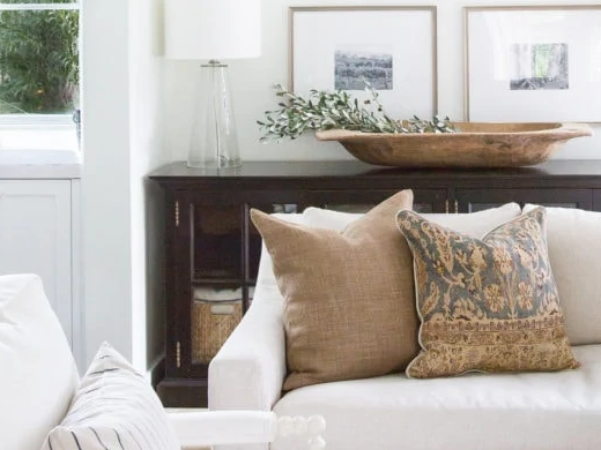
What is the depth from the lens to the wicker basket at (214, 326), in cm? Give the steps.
Edges: (208, 288), (208, 364)
Real span across the view ≈ 27.1 cm
Apparent span = 364 − 288 = 76 px
Focal length ≈ 1160 px
Depth = focal length × real span ÷ apparent span = 1160 × 27.1 ÷ 76 = 413.6 cm
